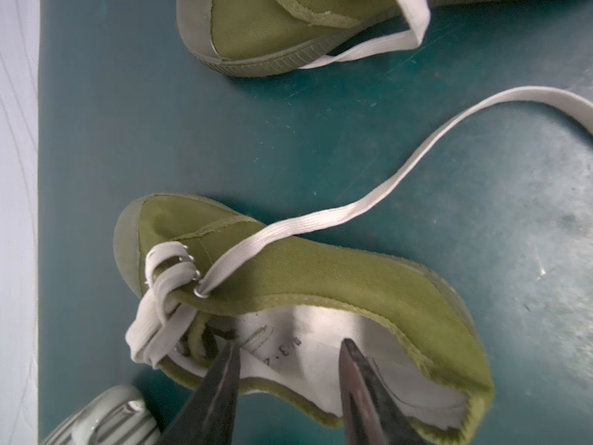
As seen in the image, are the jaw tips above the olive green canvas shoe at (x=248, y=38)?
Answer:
No
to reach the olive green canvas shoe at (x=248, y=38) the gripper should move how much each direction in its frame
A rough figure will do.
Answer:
Left: 24 mm, up: 110 mm, forward: 116 mm
